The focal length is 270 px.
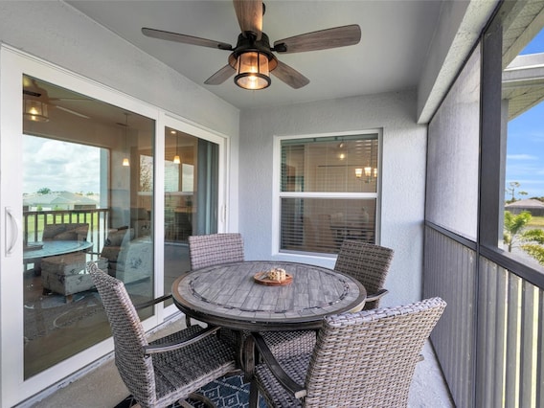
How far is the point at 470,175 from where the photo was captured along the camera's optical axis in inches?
67.8

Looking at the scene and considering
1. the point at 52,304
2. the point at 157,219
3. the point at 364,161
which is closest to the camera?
the point at 52,304

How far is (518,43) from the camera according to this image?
4.14ft

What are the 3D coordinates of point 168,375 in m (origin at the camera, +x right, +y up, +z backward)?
(-0.51, -0.85, -1.33)

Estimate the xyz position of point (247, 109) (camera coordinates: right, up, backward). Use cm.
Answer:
(-36, 139, -399)

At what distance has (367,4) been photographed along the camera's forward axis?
5.98 ft

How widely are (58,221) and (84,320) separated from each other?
87 cm

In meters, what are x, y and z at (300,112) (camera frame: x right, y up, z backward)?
(0.39, 1.25, -3.71)

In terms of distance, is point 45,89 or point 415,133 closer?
point 45,89

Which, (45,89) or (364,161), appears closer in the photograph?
(45,89)

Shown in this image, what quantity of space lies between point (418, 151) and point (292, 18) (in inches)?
82.7

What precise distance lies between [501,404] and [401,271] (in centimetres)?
210

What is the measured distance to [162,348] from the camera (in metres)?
1.21

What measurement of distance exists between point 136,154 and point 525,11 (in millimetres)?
2777

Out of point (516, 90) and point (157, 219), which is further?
point (157, 219)

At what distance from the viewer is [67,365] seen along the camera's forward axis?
6.44 ft

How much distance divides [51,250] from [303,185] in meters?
2.85

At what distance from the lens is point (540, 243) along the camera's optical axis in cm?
102

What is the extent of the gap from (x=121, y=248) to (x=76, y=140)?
3.29ft

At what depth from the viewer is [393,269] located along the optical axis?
3289mm

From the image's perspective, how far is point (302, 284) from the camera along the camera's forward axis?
175 centimetres

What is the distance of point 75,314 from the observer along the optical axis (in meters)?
2.17

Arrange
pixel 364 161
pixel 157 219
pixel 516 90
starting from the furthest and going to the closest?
pixel 364 161 > pixel 157 219 > pixel 516 90
